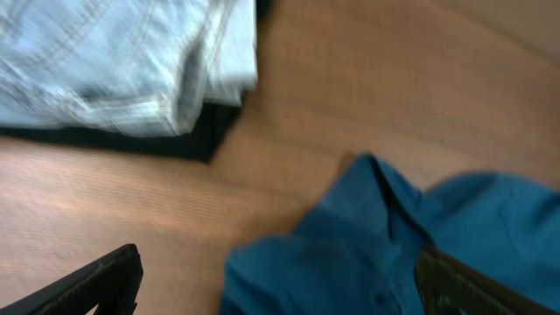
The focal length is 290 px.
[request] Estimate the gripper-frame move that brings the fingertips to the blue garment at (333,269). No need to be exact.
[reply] 49 mm to the right / 134 mm down / 118 mm forward
